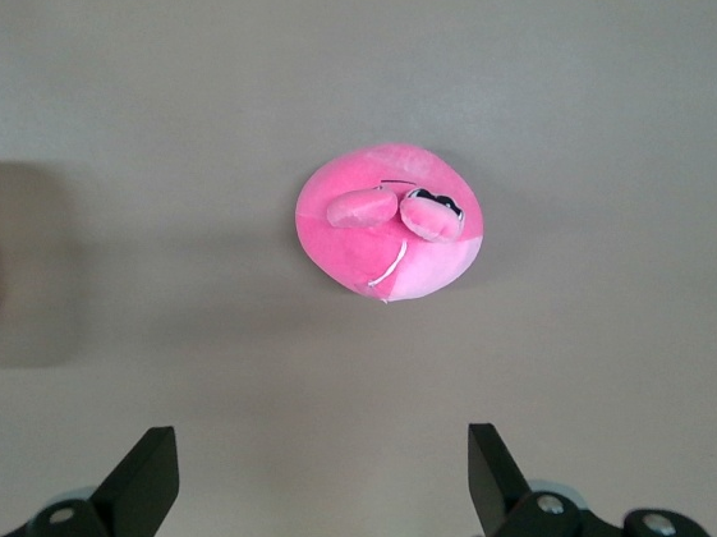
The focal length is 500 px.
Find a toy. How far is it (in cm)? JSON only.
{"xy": [387, 219], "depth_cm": 41.2}
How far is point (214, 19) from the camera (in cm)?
53.9
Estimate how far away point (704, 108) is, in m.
0.543
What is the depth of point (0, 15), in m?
0.543
